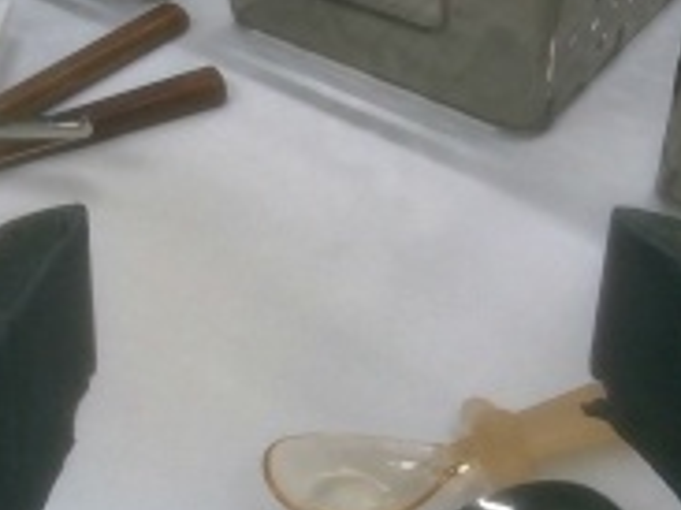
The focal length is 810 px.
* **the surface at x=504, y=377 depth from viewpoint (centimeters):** 21.8
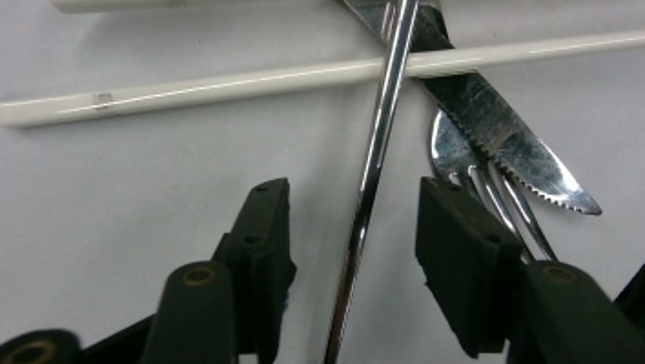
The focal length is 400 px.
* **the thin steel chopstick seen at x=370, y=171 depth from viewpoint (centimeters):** 10.9
